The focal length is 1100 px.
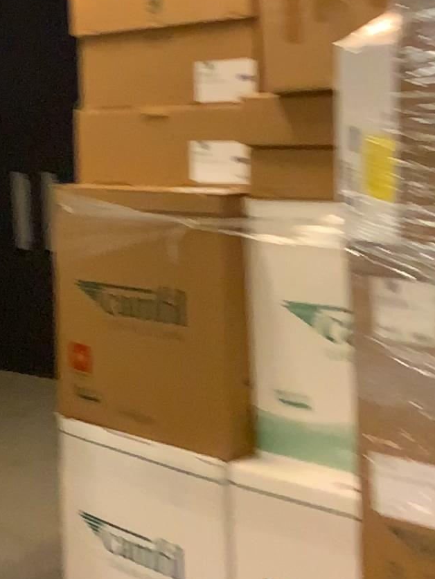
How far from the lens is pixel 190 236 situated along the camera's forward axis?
8.45 feet

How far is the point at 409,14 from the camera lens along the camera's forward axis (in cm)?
160

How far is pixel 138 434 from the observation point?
278cm

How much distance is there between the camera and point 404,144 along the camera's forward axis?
165 cm

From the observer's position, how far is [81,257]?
282cm

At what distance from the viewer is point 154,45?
2.71m

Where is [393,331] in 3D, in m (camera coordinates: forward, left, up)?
(1.73, -0.27, -0.06)

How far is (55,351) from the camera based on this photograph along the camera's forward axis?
2.96 m

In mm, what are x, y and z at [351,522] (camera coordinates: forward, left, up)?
(2270, -261, -457)

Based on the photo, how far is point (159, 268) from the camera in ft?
8.69

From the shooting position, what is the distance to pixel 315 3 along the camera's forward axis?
223cm
